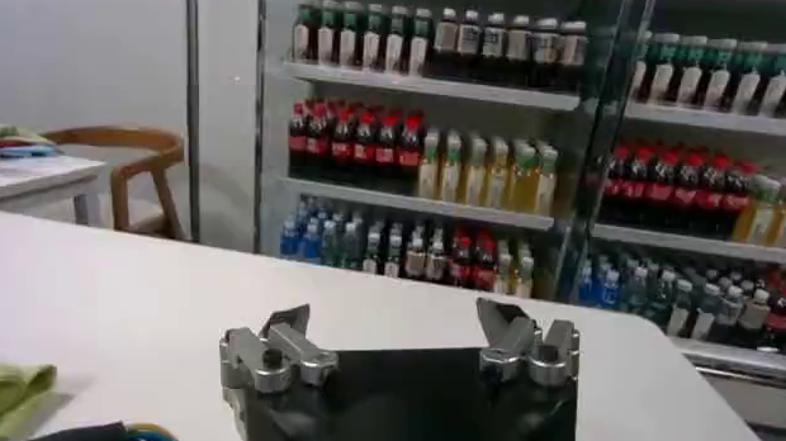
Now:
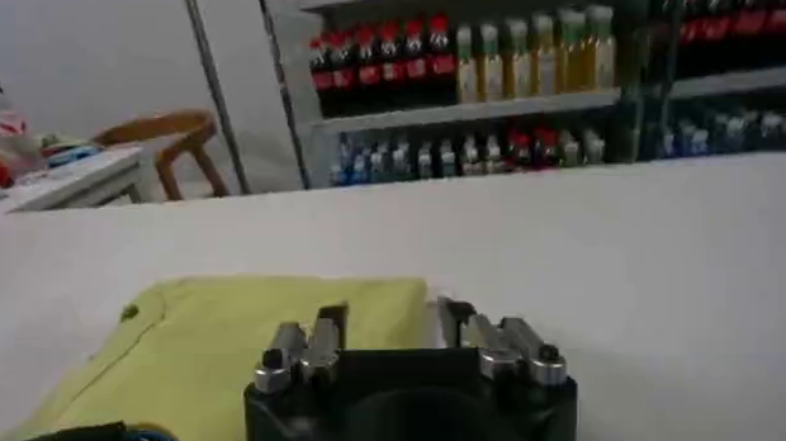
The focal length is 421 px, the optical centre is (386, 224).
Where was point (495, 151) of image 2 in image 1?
[439, 245]
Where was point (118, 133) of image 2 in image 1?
[78, 134]
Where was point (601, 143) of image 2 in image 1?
[531, 261]
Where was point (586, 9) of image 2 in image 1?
[537, 145]
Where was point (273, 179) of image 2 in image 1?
[225, 217]
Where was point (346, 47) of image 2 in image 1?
[326, 119]
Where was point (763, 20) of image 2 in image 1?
[670, 193]
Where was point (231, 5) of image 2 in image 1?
[231, 49]
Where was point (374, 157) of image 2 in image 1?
[328, 224]
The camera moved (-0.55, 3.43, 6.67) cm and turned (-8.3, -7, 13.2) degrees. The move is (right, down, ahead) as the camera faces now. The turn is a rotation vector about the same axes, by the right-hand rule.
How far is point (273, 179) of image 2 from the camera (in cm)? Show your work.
Match in image 1: (225, 217)
Lens distortion: small
Without the rotation = (225, 217) rotated by (8.3, 7, -13.2) degrees = (276, 188)
Disparity in y = 188 - 179 = 9 px, too small to triangulate
Estimated depth ~ 209.3 cm
